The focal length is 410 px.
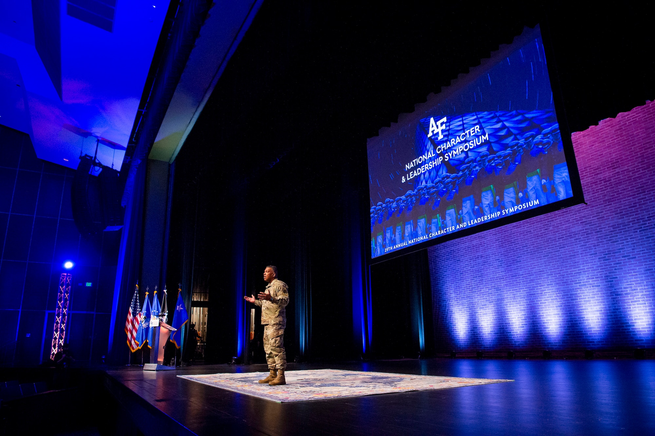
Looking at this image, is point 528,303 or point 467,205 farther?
point 528,303

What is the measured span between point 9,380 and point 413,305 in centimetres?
960

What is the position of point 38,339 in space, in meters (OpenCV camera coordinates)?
(-8.97, 3.75, 12.75)

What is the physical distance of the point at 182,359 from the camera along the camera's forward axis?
1053 centimetres

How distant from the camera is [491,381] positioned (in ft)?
13.1

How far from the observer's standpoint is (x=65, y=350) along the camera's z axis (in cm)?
905

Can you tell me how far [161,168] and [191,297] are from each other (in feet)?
12.9

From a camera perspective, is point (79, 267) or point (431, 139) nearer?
point (431, 139)

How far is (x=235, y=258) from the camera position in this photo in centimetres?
1173

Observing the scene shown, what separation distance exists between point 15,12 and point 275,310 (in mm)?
8843

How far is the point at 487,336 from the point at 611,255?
10.9ft

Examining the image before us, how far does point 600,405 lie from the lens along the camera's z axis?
2.43 m

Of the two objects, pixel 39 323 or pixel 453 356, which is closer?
pixel 453 356

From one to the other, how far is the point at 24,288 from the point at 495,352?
45.7ft

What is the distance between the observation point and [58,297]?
13406 millimetres

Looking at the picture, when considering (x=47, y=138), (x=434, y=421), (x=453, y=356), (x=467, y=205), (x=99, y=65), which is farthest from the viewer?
(x=47, y=138)

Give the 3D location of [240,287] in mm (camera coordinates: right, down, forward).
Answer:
(-2387, 1897, 11297)

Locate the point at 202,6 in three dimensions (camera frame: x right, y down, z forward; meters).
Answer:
(-1.70, -2.88, 5.60)

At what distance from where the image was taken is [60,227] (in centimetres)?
1413

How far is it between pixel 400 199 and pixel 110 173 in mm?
9413

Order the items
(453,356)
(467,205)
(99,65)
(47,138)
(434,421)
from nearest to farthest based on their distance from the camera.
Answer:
(434,421)
(467,205)
(99,65)
(453,356)
(47,138)

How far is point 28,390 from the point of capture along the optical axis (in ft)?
25.6

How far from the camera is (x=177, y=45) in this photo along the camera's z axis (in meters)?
6.55
